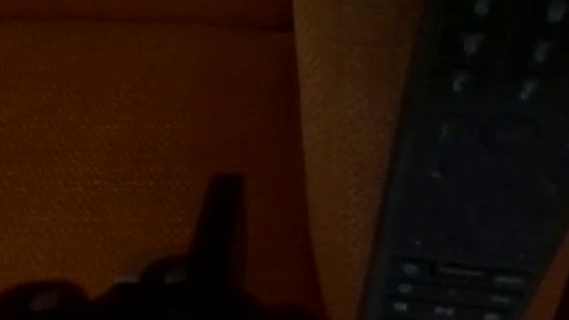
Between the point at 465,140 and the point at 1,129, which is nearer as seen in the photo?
the point at 465,140

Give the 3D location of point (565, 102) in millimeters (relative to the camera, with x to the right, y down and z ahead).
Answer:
(57, -12, 146)

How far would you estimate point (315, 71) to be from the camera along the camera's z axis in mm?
195

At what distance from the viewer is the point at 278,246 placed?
0.977ft

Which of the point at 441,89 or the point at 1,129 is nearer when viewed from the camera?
the point at 441,89

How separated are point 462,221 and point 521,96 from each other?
0.134 feet

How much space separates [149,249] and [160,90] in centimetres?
8.9

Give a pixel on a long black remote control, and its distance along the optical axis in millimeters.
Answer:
(545,41), 136 millimeters

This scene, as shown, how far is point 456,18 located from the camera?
13.4cm

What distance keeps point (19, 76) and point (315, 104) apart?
0.203 meters

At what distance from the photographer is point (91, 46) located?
1.216ft

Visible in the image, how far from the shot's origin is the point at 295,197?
31.2cm

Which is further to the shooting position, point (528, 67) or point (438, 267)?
point (438, 267)

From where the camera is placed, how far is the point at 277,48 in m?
0.379

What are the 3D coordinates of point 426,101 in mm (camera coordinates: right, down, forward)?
(29, -12, 150)

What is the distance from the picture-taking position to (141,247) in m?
0.293

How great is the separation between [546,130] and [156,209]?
0.616 ft

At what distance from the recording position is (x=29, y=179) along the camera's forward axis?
31.2cm
